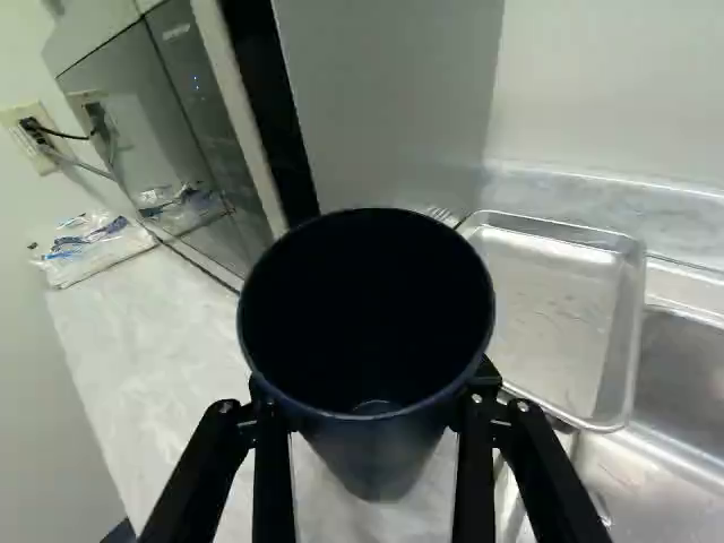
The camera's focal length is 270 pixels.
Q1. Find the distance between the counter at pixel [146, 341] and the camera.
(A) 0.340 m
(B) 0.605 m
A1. (A) 0.340 m

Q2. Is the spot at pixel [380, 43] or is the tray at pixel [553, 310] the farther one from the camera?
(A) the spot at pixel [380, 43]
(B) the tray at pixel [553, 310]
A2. (B) the tray at pixel [553, 310]

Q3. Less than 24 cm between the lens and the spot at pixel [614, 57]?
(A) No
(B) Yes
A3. (A) No

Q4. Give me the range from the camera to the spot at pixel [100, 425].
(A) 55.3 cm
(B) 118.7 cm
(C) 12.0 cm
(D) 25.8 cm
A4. (D) 25.8 cm

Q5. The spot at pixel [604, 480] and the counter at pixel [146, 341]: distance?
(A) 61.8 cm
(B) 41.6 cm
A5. (A) 61.8 cm

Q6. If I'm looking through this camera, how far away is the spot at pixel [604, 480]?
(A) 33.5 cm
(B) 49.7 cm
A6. (A) 33.5 cm

